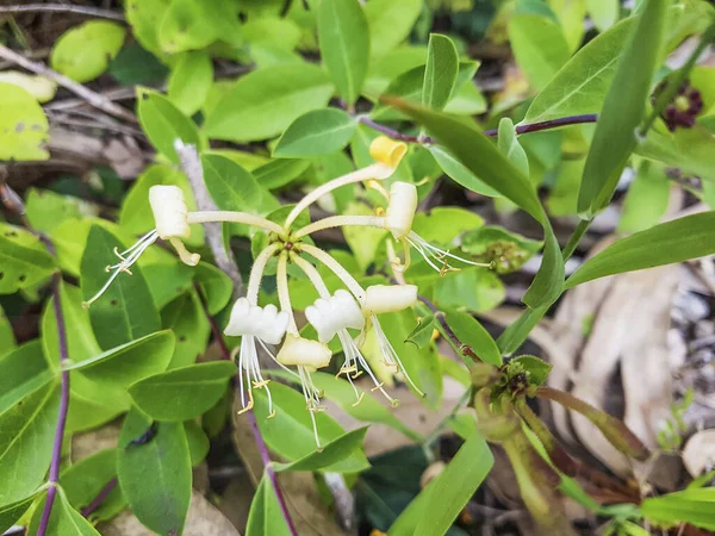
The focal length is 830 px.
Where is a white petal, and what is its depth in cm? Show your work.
Pixel: (169, 211)
Opposite edges: (160, 185), (178, 236)
Size in pixels = √((178 - 160)² + (236 - 185)²) = 54 px
Real size ≈ 1.1 cm
Depth = focal length · real size / size in pixels = 830 · 1.1 / 54 = 16.9 cm
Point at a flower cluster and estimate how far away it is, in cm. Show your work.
Pixel: (327, 309)
Opposite edges: (91, 301), (473, 262)
Size in pixels = √((473 - 91)² + (301 - 262)²) = 384 px
Real size ≈ 8.4 cm
Depth = focal length · real size / size in pixels = 830 · 8.4 / 384 = 18.2 cm
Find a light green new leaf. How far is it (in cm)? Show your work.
Pixel: (503, 185)
Opposite edges: (403, 101), (563, 280)
Size in pixels = √((563 - 403)² + (280 - 101)²) = 240 px
Real size ≈ 4.2 cm
Depth = focal length · real size / size in pixels = 830 · 4.2 / 240 = 14.5 cm
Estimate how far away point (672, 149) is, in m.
0.15
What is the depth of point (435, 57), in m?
0.20
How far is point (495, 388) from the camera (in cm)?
19.3
